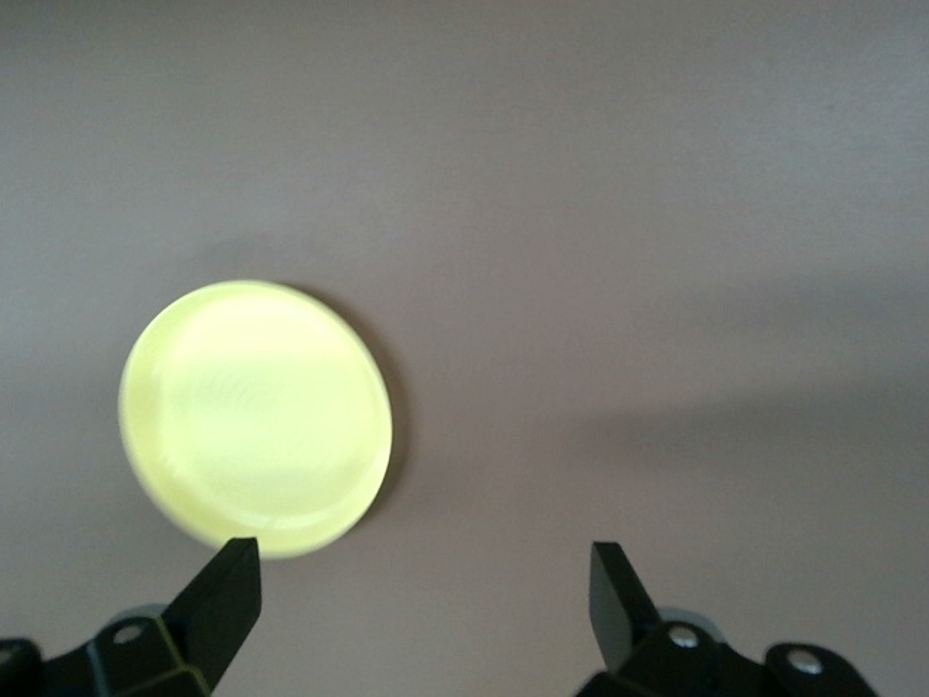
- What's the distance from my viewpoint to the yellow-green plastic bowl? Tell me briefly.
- 37.6 cm, roughly.
